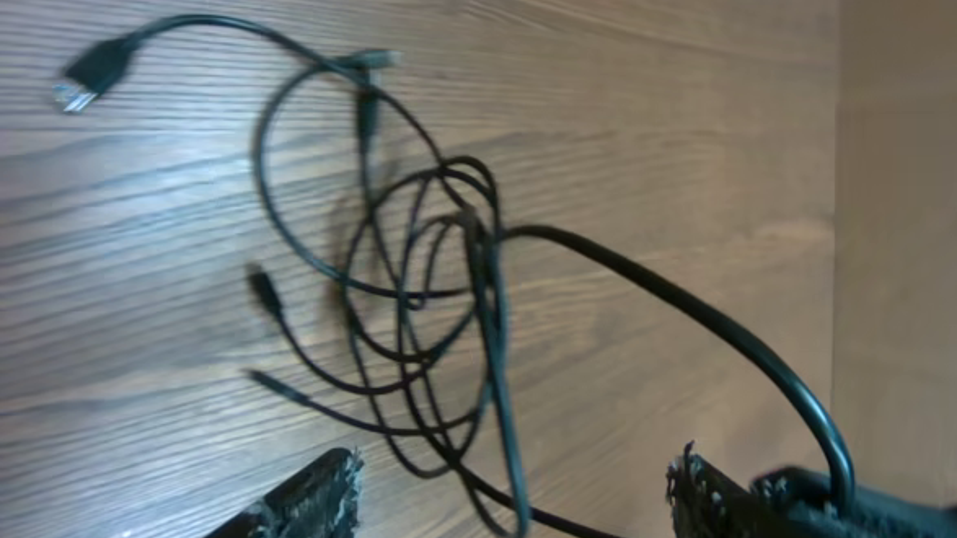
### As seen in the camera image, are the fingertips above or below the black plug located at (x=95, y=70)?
Below

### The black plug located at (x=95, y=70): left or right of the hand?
Left

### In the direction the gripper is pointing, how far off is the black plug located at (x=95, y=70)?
~19.9 cm

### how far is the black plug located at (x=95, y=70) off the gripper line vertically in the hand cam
Up 5.7 cm

